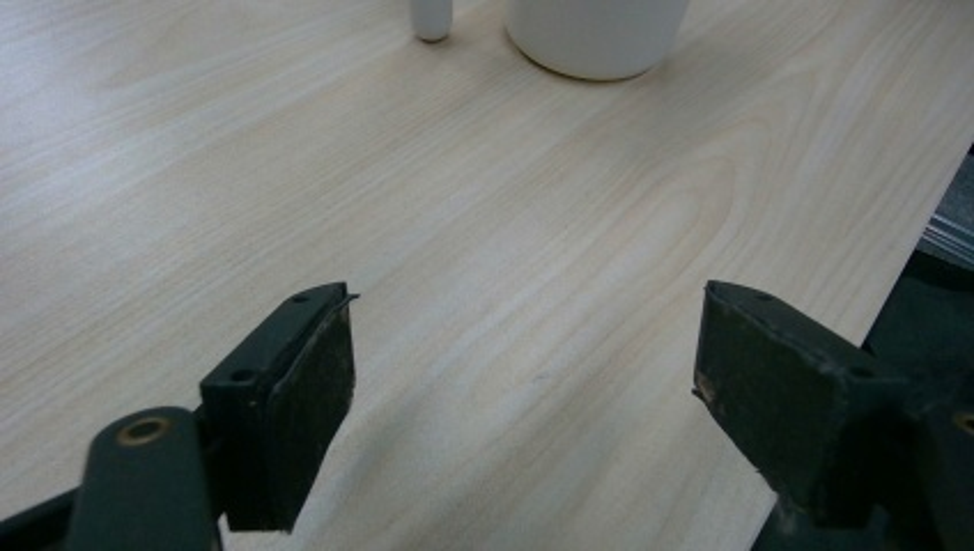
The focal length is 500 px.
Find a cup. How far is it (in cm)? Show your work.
Pixel: (593, 40)
Edges: (513, 40), (674, 40)
Apparent size = 674 − 513 = 161 px
Real size ≈ 6.3 cm
Distance from the camera = focal length × real size ÷ apparent size = 500 × 6.3 ÷ 161 = 19.6 cm
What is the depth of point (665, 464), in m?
0.119
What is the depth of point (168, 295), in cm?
13.6
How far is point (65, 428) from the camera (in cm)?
11.5
